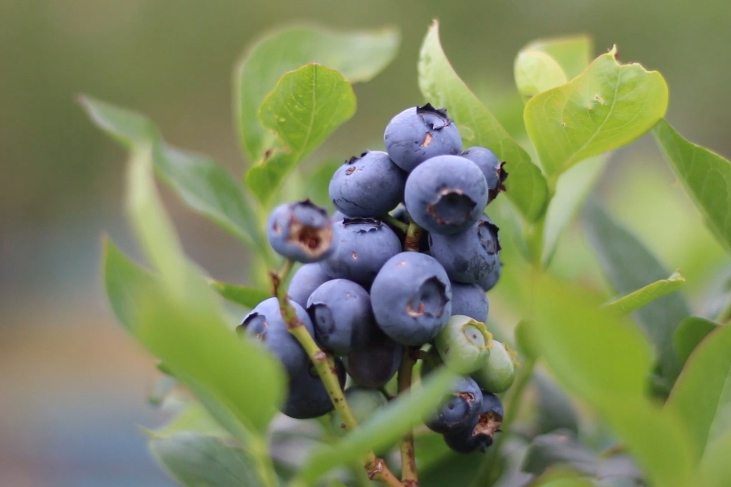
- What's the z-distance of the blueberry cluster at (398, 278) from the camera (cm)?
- 15.1 cm
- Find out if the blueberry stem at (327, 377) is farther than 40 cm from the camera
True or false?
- false
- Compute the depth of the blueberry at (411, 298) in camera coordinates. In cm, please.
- 15.0 cm
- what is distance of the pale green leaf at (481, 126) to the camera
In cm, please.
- 17.9 cm
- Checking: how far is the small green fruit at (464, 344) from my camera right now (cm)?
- 15.6 cm
